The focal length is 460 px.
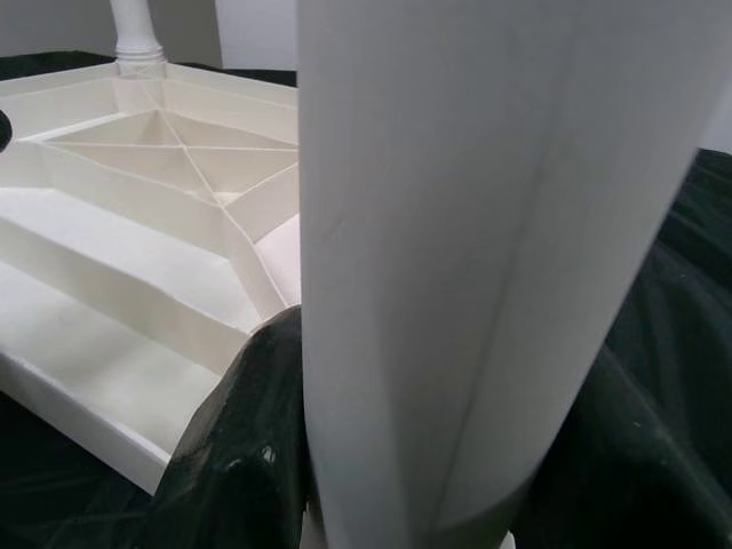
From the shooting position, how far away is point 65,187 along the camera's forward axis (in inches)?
11.42

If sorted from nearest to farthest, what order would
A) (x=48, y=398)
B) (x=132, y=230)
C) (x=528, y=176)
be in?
(x=528, y=176), (x=48, y=398), (x=132, y=230)

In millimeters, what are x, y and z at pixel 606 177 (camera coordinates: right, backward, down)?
(27, -52, -10)

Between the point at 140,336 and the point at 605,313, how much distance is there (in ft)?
0.593

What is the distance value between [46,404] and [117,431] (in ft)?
0.115

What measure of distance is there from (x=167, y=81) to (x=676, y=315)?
1.419ft

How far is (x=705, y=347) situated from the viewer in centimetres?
20.4

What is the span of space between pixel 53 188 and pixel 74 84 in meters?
0.152

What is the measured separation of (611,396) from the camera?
0.056 m

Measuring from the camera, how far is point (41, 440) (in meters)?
0.151

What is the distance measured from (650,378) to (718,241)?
0.463 ft

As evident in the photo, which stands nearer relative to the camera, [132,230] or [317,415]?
[317,415]

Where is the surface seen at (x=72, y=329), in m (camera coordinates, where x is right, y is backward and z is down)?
(-0.119, -0.190, 0.024)

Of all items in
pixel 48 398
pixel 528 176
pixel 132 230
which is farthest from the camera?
pixel 132 230

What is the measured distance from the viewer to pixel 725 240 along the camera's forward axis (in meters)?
0.276

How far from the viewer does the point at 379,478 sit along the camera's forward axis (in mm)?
58

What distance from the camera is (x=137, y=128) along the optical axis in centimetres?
34.3

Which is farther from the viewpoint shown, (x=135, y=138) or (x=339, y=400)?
(x=135, y=138)

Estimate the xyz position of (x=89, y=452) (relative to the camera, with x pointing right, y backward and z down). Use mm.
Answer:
(-87, -147, 57)

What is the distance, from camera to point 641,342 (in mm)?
204

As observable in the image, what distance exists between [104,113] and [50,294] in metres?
0.259

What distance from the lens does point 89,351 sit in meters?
0.181

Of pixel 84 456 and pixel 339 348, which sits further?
pixel 84 456
